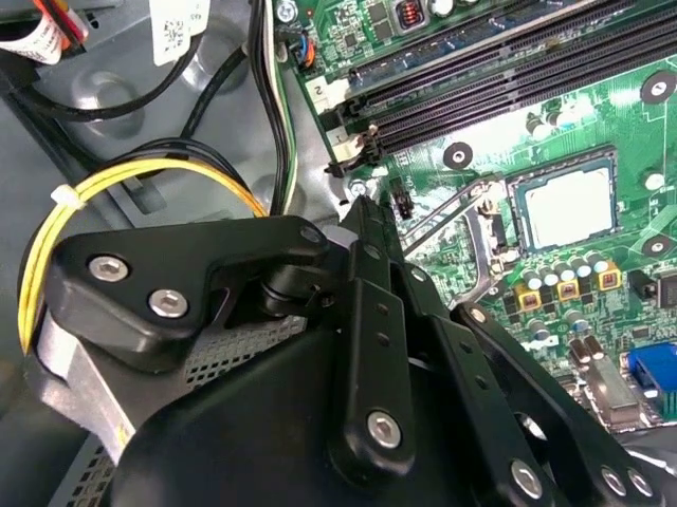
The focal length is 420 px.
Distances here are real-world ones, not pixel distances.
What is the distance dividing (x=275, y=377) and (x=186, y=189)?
0.151 m

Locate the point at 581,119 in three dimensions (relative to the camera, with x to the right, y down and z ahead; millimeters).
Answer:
(95, -51, 162)

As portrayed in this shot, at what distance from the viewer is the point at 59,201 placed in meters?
0.112

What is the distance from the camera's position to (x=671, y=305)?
20.9 centimetres

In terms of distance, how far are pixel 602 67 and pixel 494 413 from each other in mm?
136

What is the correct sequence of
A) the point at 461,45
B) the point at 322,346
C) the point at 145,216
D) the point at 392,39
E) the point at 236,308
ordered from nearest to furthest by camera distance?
1. the point at 322,346
2. the point at 236,308
3. the point at 461,45
4. the point at 392,39
5. the point at 145,216

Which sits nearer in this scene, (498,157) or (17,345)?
(17,345)

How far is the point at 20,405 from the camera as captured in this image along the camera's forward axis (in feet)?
0.444

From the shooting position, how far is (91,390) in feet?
0.225

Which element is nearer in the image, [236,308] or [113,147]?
[236,308]

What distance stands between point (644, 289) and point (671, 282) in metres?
0.020

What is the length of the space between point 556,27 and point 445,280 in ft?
0.378

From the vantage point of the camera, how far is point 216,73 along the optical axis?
166mm

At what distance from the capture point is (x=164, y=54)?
3.21 inches

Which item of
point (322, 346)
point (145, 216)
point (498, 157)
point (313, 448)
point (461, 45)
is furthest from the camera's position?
point (145, 216)

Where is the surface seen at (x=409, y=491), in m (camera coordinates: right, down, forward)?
(0.011, 0.036, 0.063)

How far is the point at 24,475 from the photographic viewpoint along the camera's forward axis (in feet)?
0.421

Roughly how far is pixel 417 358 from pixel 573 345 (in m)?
0.168

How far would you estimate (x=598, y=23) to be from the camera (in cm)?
14.2

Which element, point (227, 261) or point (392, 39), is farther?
point (392, 39)

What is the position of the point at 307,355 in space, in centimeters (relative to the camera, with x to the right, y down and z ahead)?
(-0.6, 2.0, 7.9)

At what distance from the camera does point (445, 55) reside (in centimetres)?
12.3

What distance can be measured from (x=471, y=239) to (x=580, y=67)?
80 mm
